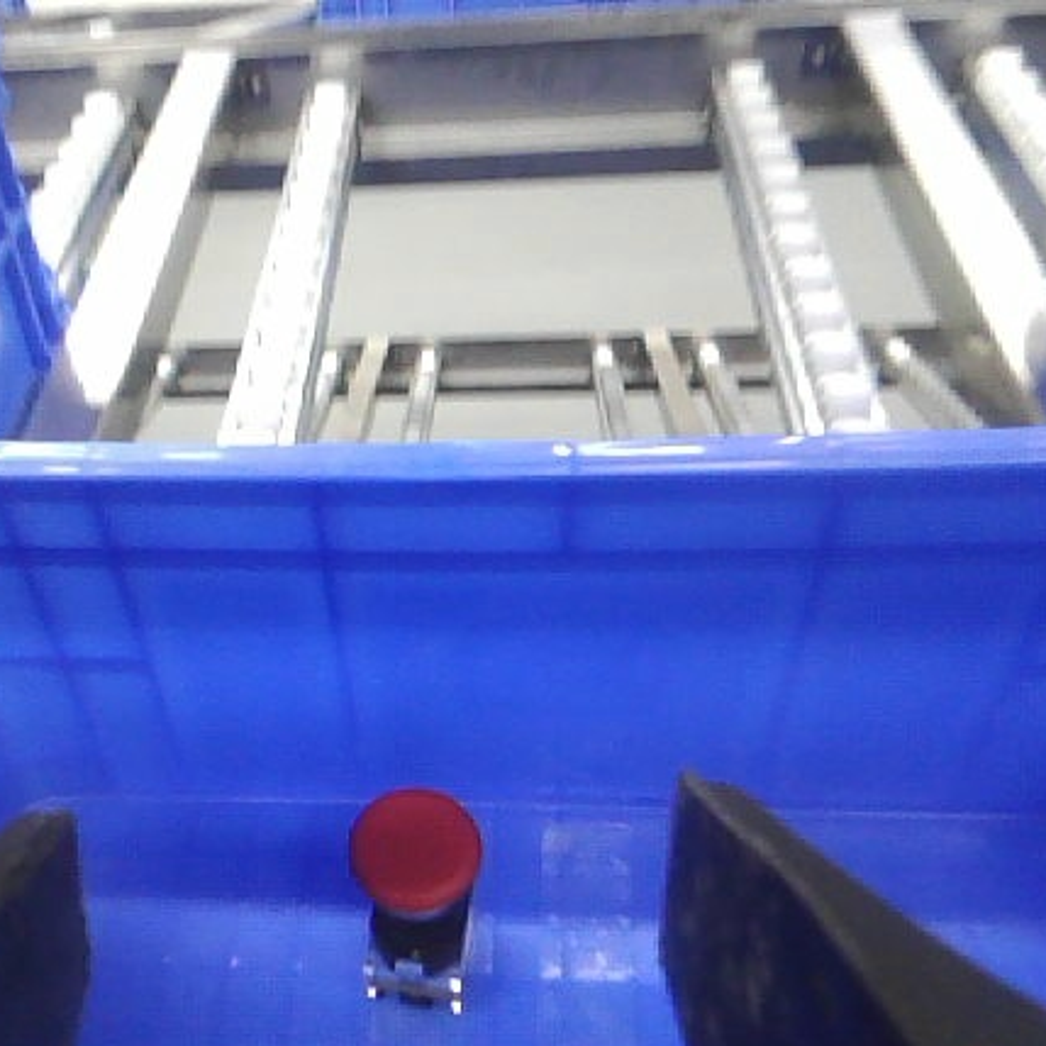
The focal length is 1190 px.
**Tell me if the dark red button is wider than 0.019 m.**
Yes.

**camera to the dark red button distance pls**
About 0.336 m.

